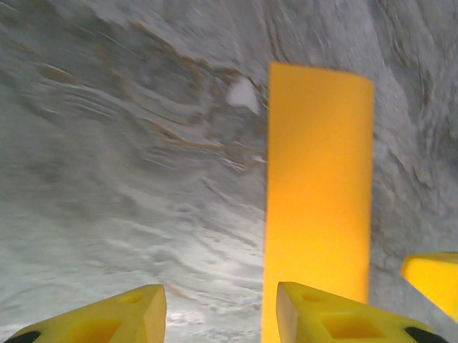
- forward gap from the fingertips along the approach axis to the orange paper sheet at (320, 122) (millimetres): 130
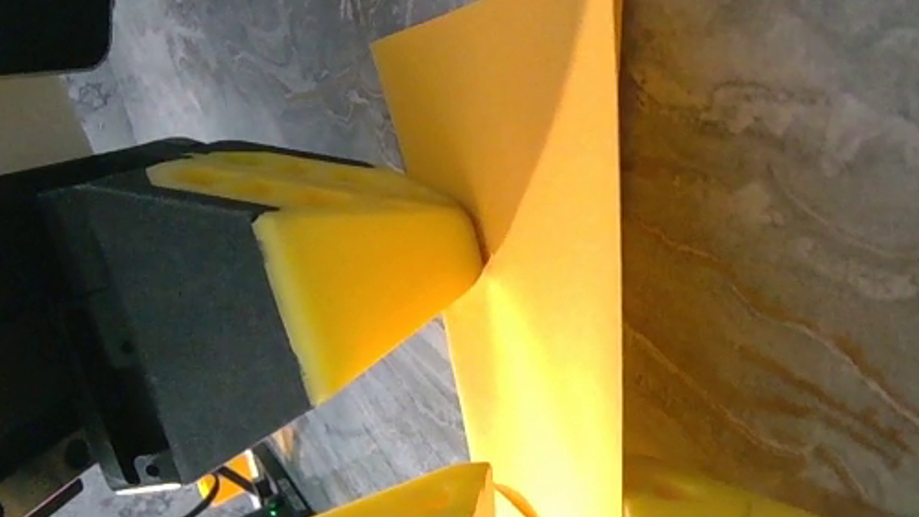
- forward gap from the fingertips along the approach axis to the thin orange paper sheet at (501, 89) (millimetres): 45
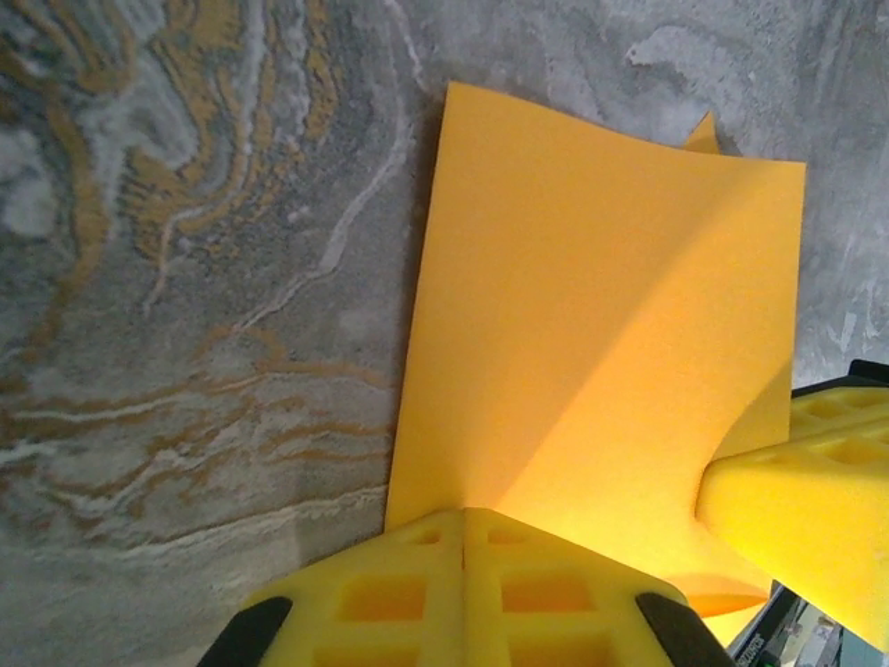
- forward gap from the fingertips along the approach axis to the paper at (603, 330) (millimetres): 20
